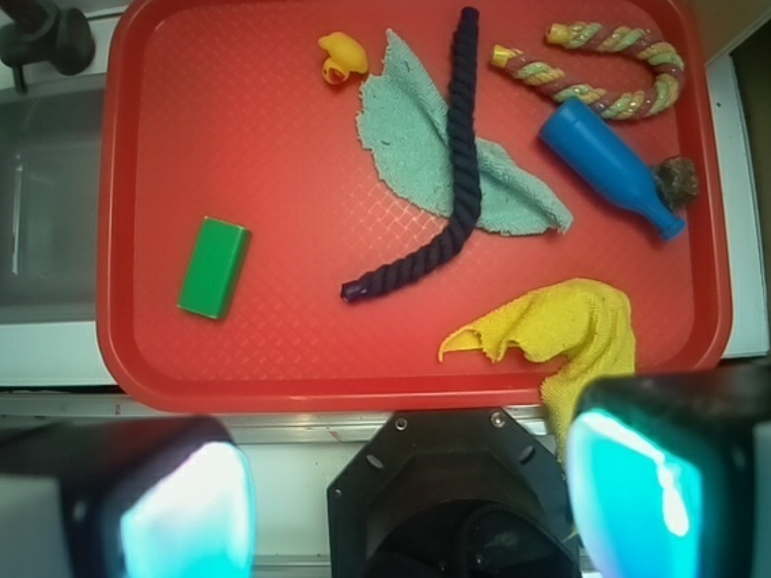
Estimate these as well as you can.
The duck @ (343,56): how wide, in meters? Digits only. 0.030
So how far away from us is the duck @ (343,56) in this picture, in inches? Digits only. 12.3
